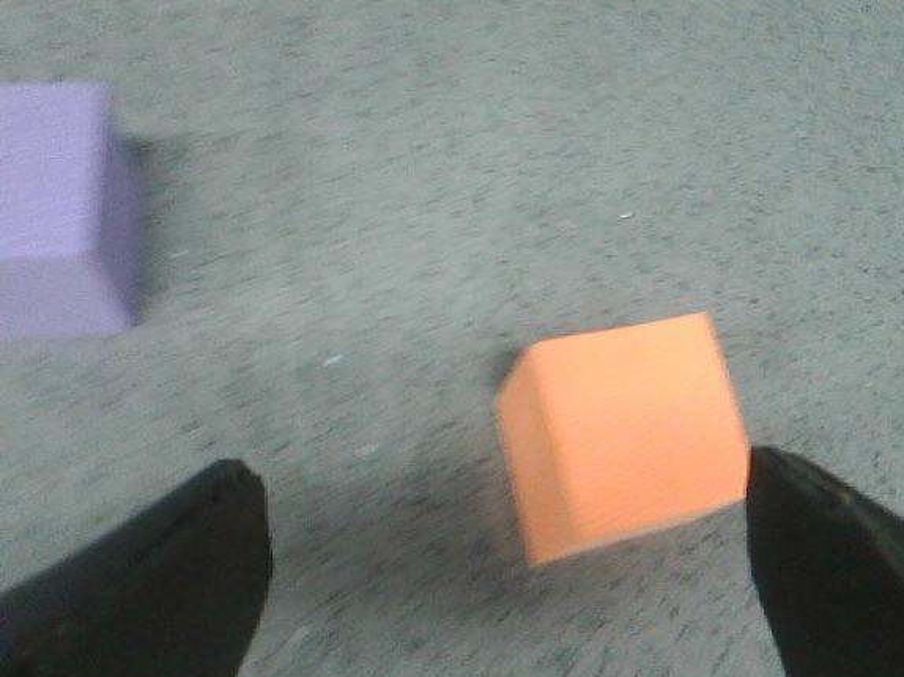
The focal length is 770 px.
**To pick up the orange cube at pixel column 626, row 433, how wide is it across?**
about 8.3 cm

